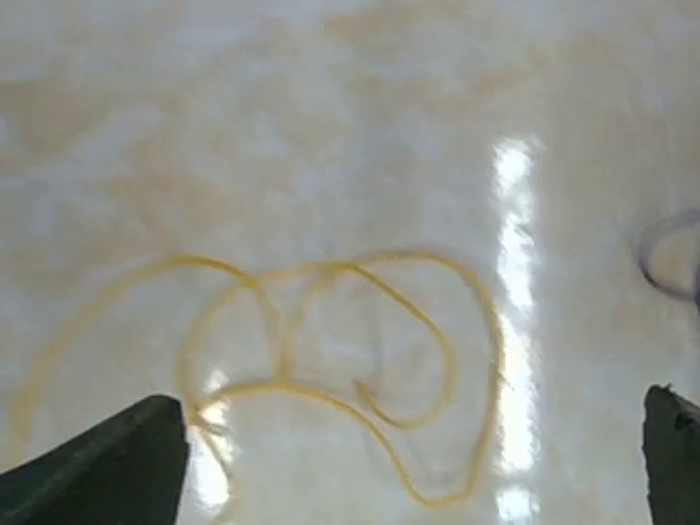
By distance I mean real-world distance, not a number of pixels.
**Distance from point (x=171, y=76) to point (x=575, y=422)? A rough figure will do. Tell me briefly.**
roughly 20 centimeters

**For this photo, is point (x=98, y=489) or point (x=171, y=76) closer to the camera? Tell me briefly.**
I'd say point (x=98, y=489).

**Can you tell how far point (x=299, y=370) is from the camera? A rough figure will do. Tell me briefly.**
I'd estimate 31 centimeters.

**What depth does the camera see point (x=569, y=7) at? A rough figure will do. Tell me briefly.**
That's 31 centimeters.

**Point (x=636, y=335) is how far from the camera? A rough figure will do. Tell me briefly.**
33 centimeters from the camera.

**So how far away from us is point (x=575, y=422) in this picture? A rough figure will do. Tell me briefly.**
Roughly 33 centimeters from the viewpoint.

